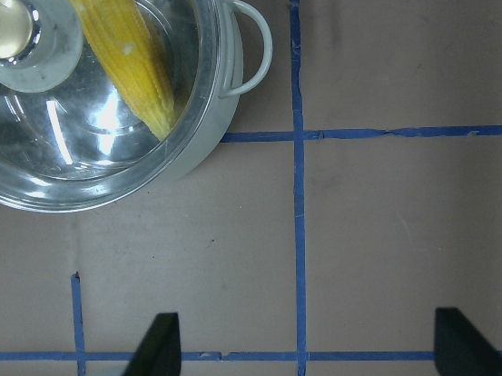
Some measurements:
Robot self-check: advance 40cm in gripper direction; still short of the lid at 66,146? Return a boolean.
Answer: False
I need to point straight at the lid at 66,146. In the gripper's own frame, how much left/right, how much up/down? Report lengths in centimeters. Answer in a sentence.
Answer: Aligning the claw with the lid at 66,146 in the tool frame takes 19.9cm to the left and 5.1cm up.
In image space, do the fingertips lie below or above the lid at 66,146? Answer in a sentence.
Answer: The fingertips appear below the lid at 66,146 in the picture.
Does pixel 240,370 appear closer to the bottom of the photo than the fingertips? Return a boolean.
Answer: True.
